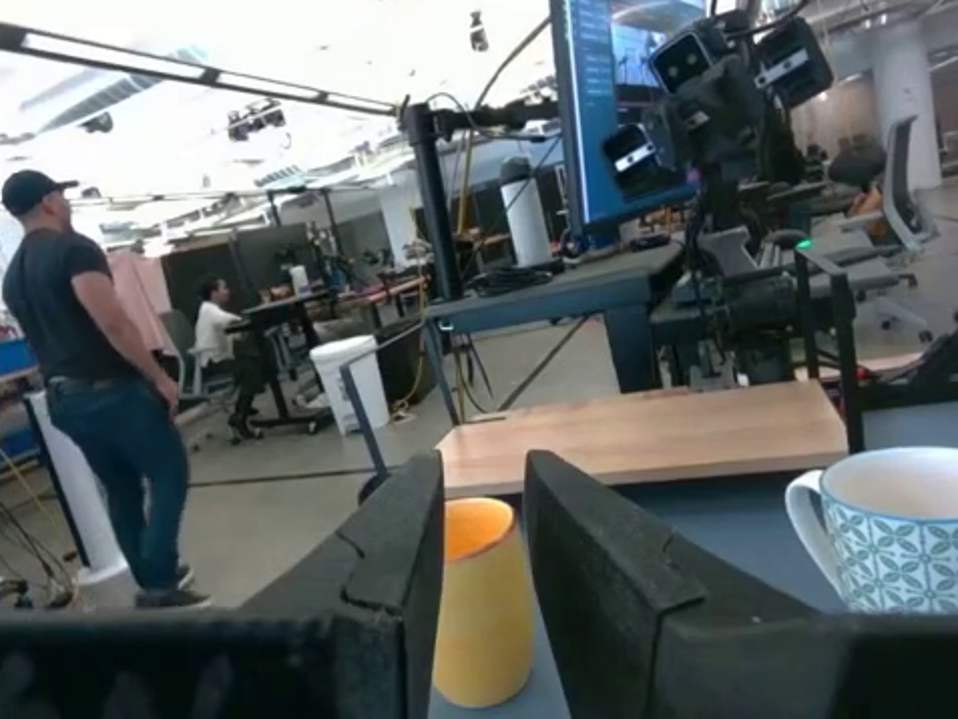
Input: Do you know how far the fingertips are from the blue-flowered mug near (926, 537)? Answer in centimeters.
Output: Around 20.2 centimeters.
